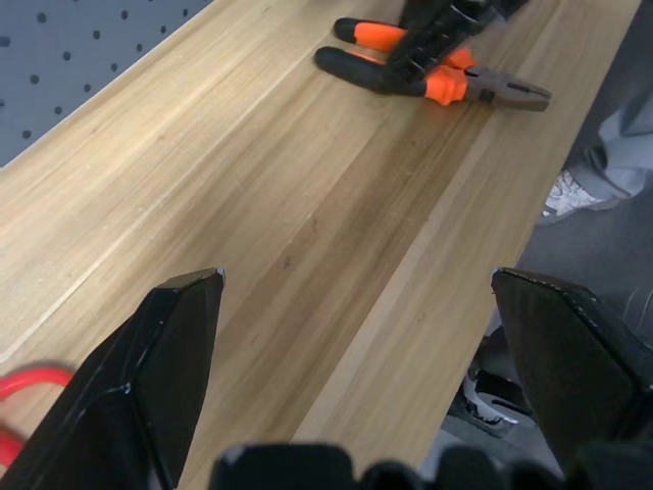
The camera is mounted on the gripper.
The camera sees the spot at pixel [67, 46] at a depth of twenty-three centimetres.
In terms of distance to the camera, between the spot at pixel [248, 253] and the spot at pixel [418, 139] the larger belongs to the spot at pixel [418, 139].
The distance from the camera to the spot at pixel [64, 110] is twenty-five centimetres.
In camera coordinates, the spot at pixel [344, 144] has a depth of twenty-six centimetres.
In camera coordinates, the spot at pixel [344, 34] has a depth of twenty-nine centimetres.
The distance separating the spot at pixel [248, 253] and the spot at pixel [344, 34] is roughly eighteen centimetres.
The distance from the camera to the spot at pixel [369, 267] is twenty-three centimetres.
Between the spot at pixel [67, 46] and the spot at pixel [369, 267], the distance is twenty-two centimetres.
